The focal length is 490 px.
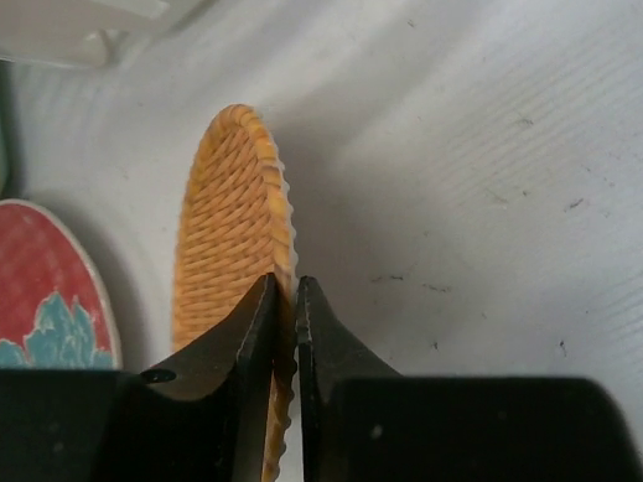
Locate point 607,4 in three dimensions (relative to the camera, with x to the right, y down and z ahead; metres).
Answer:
(0.101, -0.084, 0.171)

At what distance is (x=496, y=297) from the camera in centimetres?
20.1

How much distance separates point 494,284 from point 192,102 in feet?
0.61

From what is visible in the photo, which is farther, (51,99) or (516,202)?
(51,99)

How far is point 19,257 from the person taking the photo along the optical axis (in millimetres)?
356

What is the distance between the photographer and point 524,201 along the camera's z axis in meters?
0.19

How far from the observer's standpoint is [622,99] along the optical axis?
172mm

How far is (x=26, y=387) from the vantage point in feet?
0.11

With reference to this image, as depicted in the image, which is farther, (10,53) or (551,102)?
(10,53)

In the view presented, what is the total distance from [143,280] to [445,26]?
228 mm

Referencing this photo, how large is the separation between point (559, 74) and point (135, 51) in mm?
235

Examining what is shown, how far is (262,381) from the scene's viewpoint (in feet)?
0.38

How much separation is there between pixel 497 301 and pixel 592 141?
7.1 cm

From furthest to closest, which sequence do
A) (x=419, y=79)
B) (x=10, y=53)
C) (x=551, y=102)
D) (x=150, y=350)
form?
(x=150, y=350) > (x=10, y=53) > (x=419, y=79) > (x=551, y=102)

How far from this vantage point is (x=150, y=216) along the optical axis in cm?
29.8

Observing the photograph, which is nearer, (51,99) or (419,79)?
(419,79)

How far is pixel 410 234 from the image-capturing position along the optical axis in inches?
8.52

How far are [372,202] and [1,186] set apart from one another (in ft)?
0.96

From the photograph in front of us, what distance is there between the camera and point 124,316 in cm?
32.1

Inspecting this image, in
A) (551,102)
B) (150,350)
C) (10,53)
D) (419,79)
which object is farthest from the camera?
(150,350)

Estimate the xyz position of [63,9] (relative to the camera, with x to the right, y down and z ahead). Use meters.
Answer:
(-0.121, -0.109, 0.222)

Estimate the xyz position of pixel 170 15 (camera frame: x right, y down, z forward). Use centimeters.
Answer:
(-8.0, -12.0, 25.3)

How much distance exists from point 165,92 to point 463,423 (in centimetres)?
28.5
